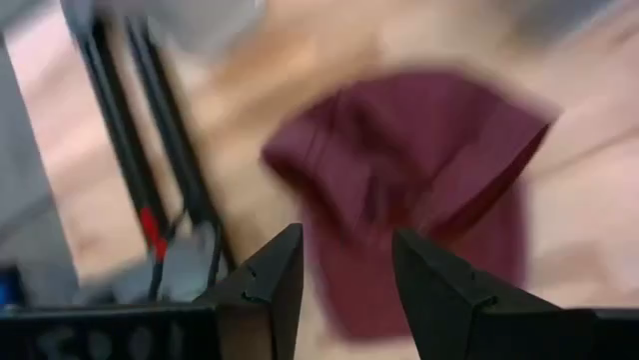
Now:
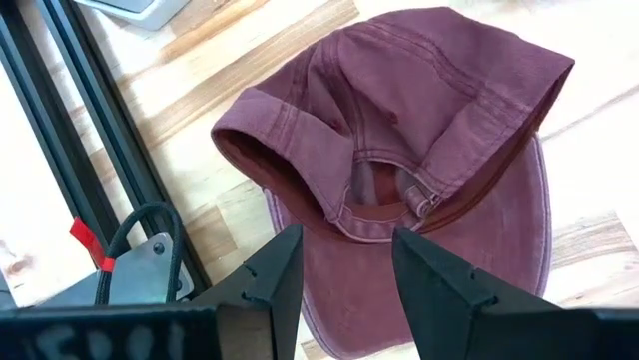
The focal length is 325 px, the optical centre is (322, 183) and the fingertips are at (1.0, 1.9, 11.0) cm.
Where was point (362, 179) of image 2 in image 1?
[376, 197]
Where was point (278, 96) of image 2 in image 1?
[312, 123]
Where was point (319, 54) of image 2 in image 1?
[347, 97]
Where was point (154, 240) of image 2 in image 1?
[197, 235]
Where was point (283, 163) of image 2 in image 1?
[312, 183]
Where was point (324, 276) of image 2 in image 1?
[340, 275]
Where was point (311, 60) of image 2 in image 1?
[340, 100]
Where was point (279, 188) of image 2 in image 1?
[307, 201]
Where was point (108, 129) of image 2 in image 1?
[169, 143]
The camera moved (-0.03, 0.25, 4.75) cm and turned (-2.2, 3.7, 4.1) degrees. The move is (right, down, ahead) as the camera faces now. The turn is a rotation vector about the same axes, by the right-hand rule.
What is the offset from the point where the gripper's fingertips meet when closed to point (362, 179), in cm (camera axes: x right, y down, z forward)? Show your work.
Same point in image 1: (376, 197)
Lens distortion: small
Without the rotation = (376, 197) rotated by (2.2, -3.7, -4.1) degrees = (355, 181)
Disparity in x = 355 − 362 = -7 px, too small to triangulate
Depth by eye ≈ 23.0 cm
Right of the camera = (x − centre x) × depth / focal length = (362 − 322) × 23.0 / 325 = 2.8 cm
Down from the camera = (y − centre y) × depth / focal length = (179 − 183) × 23.0 / 325 = -0.3 cm
Offset = (right, down, depth) − fingertips = (2.8, -0.3, 23.0) − (1.0, 1.9, 11.0) = (1.8, -2.2, 12.0) cm
Would the fingertips close on that exact spot? no
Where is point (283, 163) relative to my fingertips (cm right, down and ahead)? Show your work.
Same point in image 1: (312, 183)
Lens distortion: small
Without the rotation = (312, 183) rotated by (2.2, -3.7, -4.1) degrees = (291, 172)
Disparity in y = 172 − 163 = 9 px, too small to triangulate
Depth by eye ≈ 18.1 cm
Right of the camera = (x − centre x) × depth / focal length = (283 − 322) × 18.1 / 325 = -2.2 cm
Down from the camera = (y − centre y) × depth / focal length = (163 − 183) × 18.1 / 325 = -1.1 cm
Offset = (right, down, depth) − fingertips = (-2.2, -1.1, 18.1) − (1.0, 1.9, 11.0) = (-3.2, -3.0, 7.1) cm
Would the fingertips close on that exact spot? no
